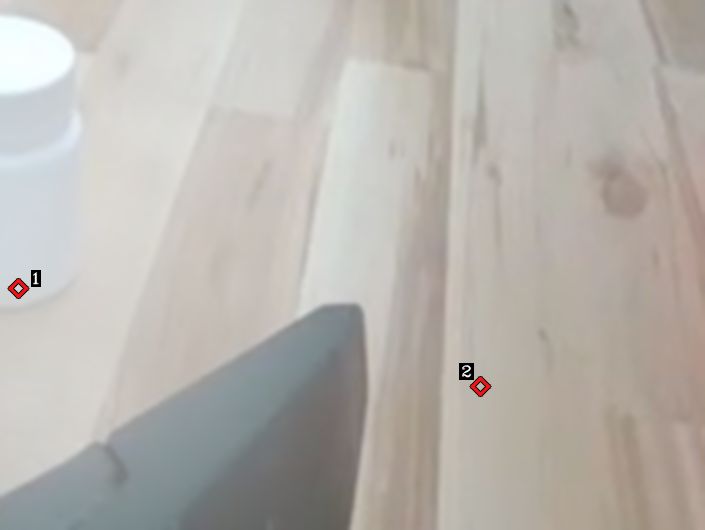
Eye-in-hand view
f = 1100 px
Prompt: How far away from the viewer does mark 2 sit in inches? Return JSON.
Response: {"estimate_in": 12.6}

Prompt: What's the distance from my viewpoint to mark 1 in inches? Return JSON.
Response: {"estimate_in": 12.4}

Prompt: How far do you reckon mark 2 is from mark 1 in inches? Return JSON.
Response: {"estimate_in": 5.1}

